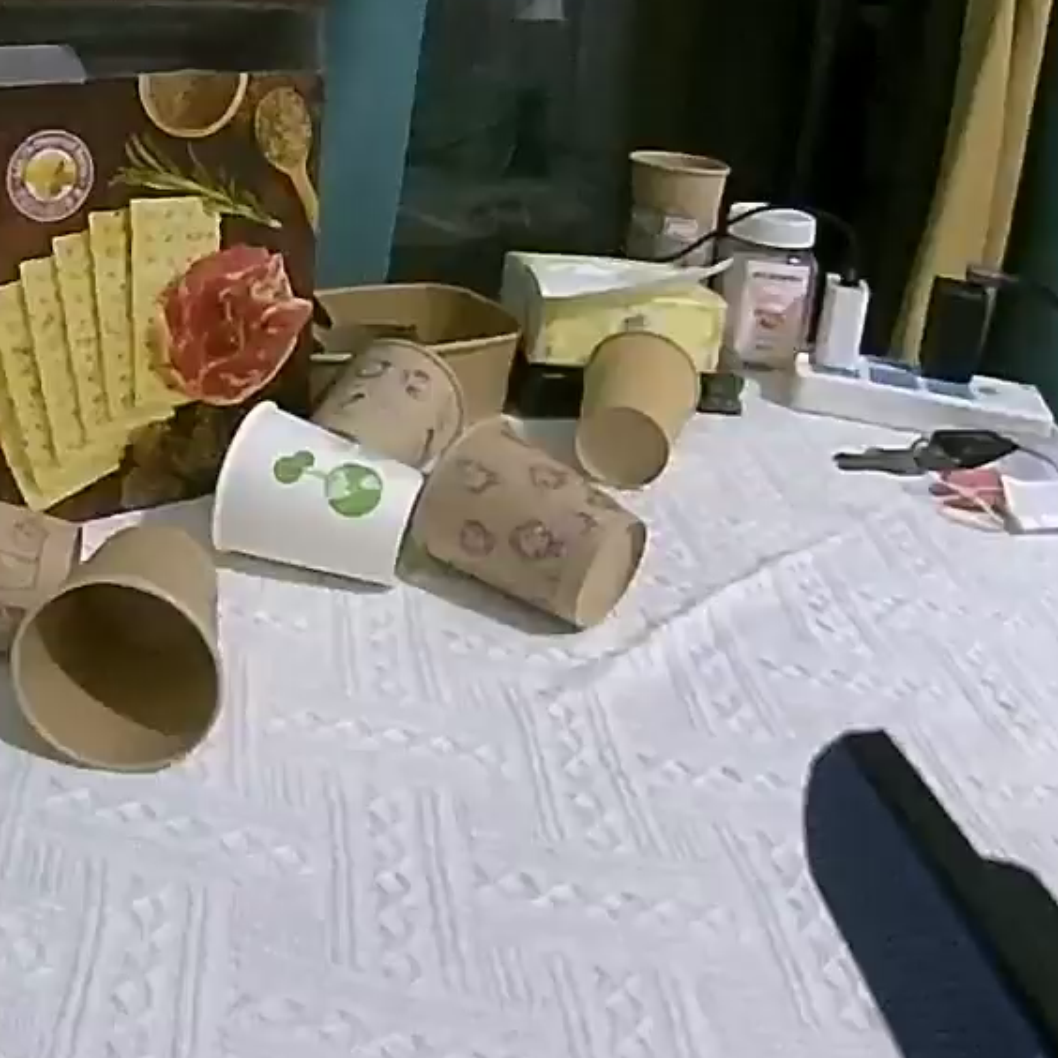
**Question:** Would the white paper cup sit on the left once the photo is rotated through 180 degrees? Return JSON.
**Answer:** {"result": "no"}

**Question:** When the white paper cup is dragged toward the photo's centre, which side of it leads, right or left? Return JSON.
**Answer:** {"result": "right"}

